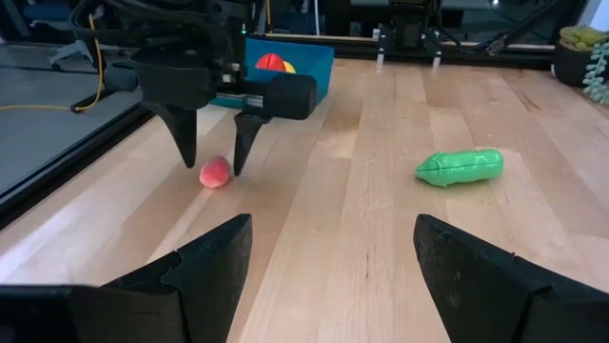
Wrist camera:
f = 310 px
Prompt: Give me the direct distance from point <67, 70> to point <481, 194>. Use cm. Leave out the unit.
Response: 357.8

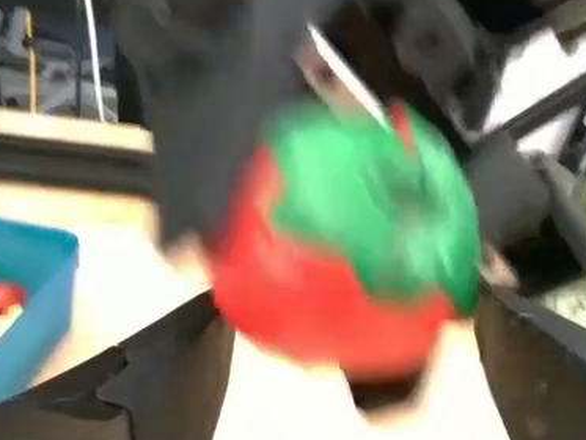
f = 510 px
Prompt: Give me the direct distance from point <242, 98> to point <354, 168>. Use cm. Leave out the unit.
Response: 2.1

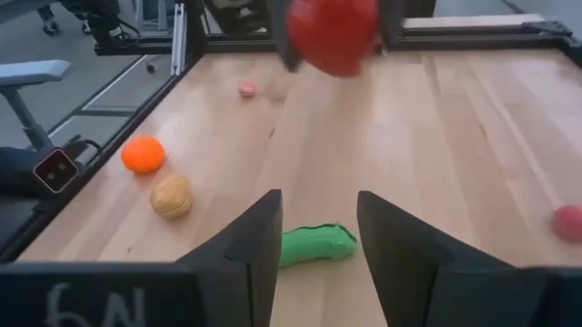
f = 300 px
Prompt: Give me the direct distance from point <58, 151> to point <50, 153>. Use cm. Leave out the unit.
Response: 1.0

